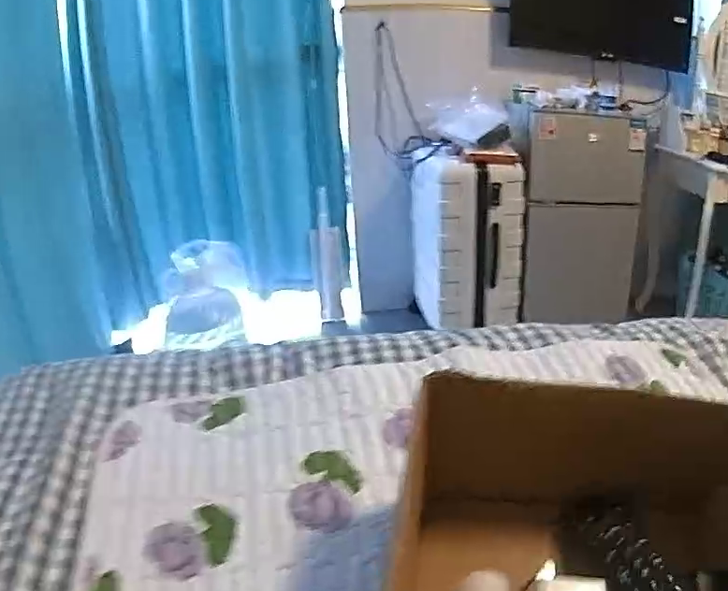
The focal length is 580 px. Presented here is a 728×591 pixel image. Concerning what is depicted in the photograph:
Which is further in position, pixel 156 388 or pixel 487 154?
pixel 487 154

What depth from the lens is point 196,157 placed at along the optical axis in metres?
2.018

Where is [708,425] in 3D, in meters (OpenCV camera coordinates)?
(0.208, 0.068, 0.298)

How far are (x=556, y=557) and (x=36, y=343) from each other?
58.57 inches

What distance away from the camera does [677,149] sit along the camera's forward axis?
1.797 meters

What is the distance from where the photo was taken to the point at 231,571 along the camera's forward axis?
31.4 cm

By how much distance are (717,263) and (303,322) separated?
159.8 centimetres

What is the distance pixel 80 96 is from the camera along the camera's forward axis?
5.824ft

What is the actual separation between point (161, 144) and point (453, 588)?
1.982m

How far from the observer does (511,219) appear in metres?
1.693

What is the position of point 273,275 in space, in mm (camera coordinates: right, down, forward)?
(-346, -85, 2219)

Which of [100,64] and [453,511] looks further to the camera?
[100,64]

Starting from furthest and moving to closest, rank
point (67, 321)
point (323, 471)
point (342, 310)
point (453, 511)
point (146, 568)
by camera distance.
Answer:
point (342, 310) → point (67, 321) → point (323, 471) → point (453, 511) → point (146, 568)

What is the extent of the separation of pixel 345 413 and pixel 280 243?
1787mm

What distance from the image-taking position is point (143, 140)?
1952 mm

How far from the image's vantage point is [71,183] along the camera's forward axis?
1742mm

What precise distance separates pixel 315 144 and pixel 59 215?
91.3 centimetres

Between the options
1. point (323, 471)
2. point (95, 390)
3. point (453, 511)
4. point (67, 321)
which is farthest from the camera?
point (67, 321)

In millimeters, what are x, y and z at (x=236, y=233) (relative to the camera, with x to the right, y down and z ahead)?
(-476, -247, 2135)

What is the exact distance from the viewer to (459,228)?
5.570ft

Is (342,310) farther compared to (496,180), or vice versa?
(342,310)

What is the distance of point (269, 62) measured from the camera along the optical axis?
1924 millimetres

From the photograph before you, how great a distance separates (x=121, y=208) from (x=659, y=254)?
2.023m
